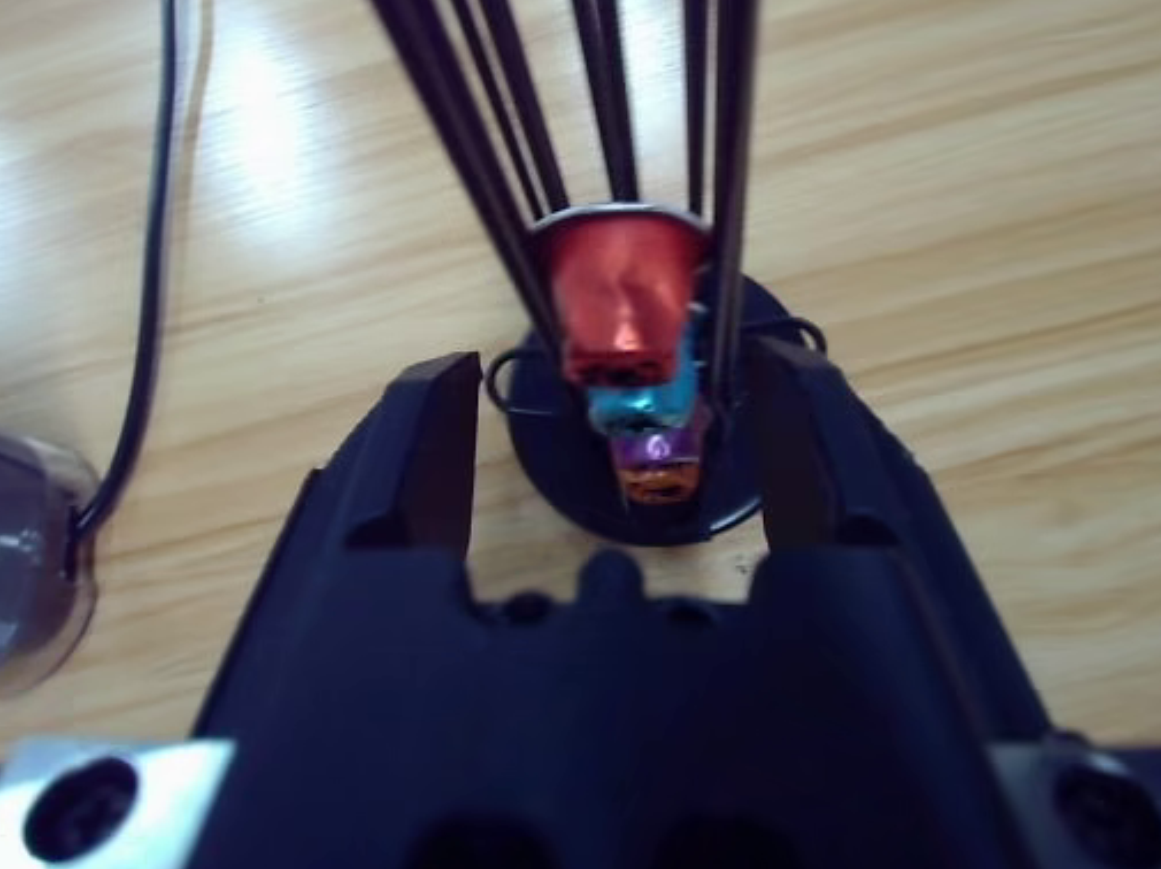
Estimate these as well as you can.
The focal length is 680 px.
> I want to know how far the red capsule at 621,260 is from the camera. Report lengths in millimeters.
I'd say 112 millimeters.
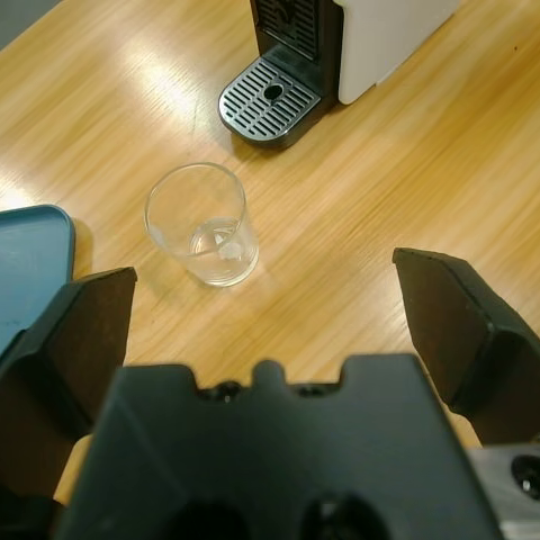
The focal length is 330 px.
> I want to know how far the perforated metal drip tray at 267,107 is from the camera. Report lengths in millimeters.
I'd say 311 millimeters.
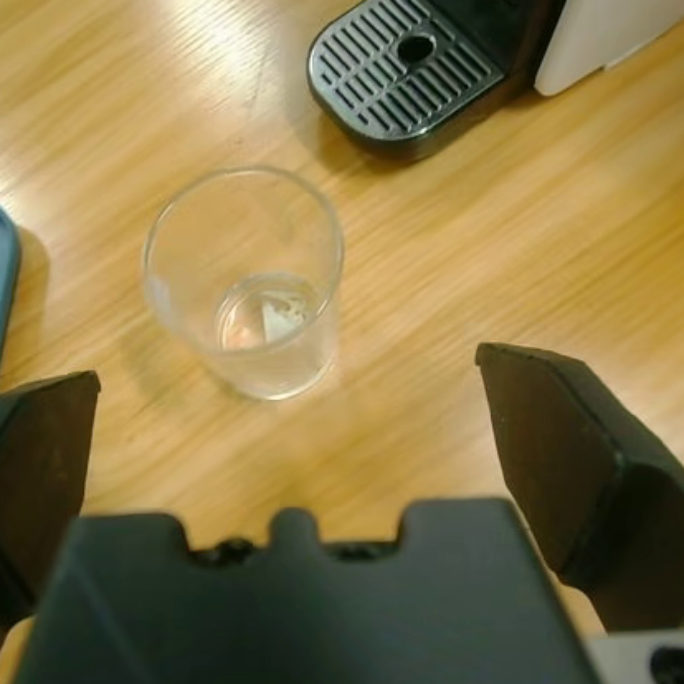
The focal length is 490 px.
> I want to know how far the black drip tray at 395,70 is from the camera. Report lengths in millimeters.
I'd say 245 millimeters.
